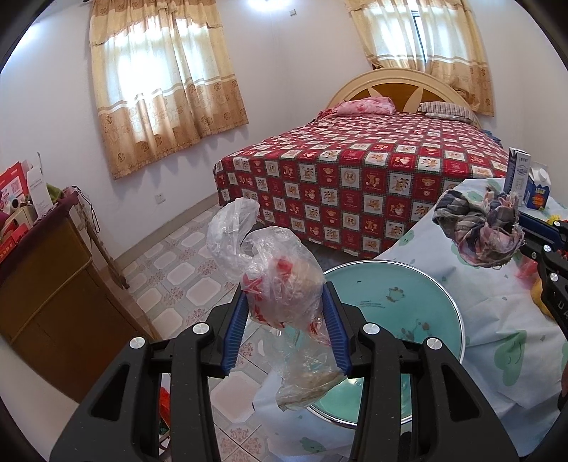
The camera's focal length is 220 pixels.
- How far are the spot at pixel (265, 204) and the spot at pixel (376, 302) from each other in m? No need to be exact.
- 1.0 metres
- Taking 2.5 metres as the threshold, is the spot at pixel (265, 204) beyond it from the camera?
- No
- Of the two, the spot at pixel (376, 302) and the spot at pixel (454, 317), which one is farther back?
- The spot at pixel (376, 302)
